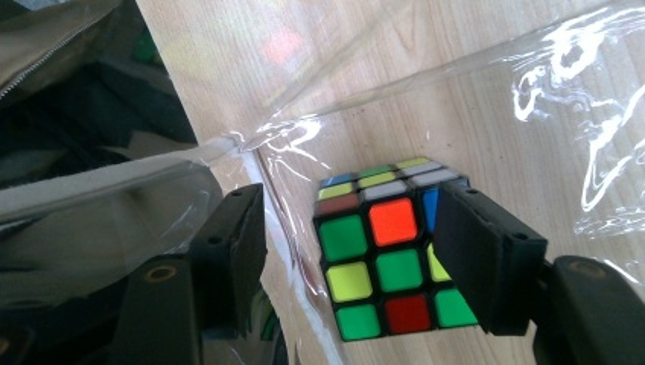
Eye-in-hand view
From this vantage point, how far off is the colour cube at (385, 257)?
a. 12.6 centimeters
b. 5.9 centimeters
a
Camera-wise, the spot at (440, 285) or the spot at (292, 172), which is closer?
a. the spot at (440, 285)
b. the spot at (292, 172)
a
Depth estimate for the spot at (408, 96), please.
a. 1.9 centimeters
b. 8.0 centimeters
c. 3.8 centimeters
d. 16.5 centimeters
d
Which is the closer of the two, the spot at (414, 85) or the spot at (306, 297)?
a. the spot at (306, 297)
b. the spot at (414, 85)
b
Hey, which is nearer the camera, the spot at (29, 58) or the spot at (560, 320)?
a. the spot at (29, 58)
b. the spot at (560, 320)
b
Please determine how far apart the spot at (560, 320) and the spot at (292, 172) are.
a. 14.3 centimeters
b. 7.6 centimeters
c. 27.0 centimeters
a
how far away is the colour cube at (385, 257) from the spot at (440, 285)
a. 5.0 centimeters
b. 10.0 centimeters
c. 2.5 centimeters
c
